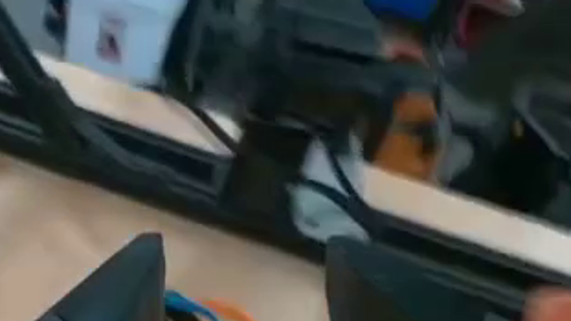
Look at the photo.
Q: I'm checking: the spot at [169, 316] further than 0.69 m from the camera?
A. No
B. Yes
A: A
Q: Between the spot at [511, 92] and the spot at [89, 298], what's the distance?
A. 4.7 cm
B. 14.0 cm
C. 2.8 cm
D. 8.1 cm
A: B
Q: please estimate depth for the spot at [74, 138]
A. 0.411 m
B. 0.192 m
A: A
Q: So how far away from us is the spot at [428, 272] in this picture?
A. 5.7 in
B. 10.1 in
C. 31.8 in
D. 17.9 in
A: D
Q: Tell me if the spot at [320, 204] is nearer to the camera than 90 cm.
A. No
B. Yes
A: B
